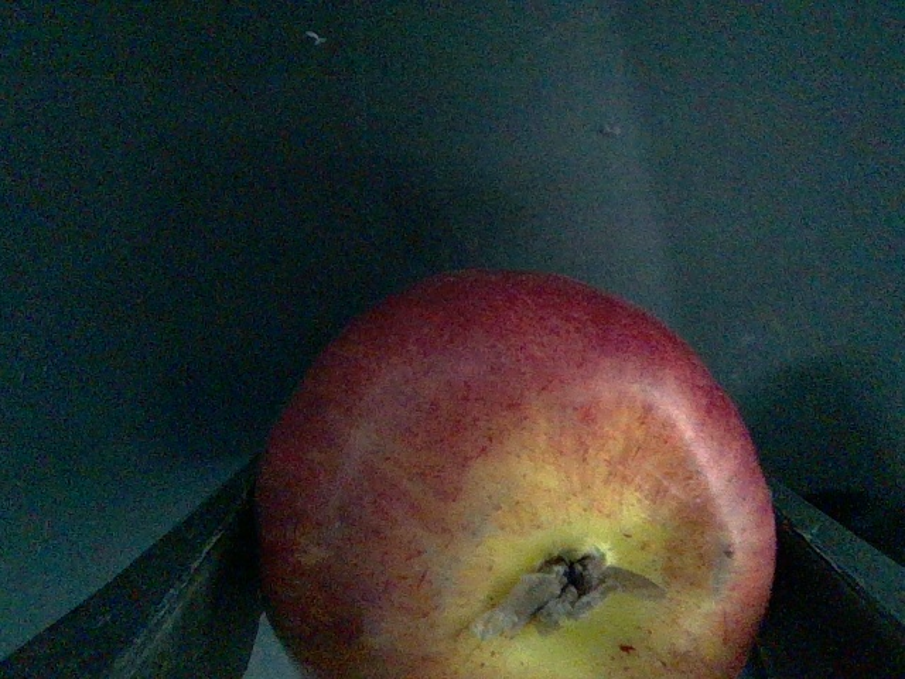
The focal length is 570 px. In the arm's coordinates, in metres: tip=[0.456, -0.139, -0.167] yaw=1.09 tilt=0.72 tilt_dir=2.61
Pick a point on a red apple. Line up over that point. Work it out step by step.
Red apple: pixel (516, 483)
Spot straight below the gripper: (496, 472)
Error right in the picture ~ -0.002 m
Error up in the picture ~ 0.000 m
Picture right, in the arm's axes = (cos(yaw), sin(yaw)) = (cos(1.09), sin(1.09)) = (0.462, 0.887)
Picture up, in the arm's axes = (-sin(yaw), cos(yaw)) = (-0.887, 0.462)
Move = error right * picture right + error up * picture up = -0.002 * (0.462, 0.887) + 0.000 * (-0.887, 0.462) = (-0.001, -0.002) m
Target = tip + move = (0.456, -0.139) + (-0.001, -0.002) = (0.455, -0.141) m
Length of the move = sqrt((-0.001)**2 + (-0.002)**2) = 0.002 m
Already lined up (within 0.02 m)? 0.002 < 0.02, so yes
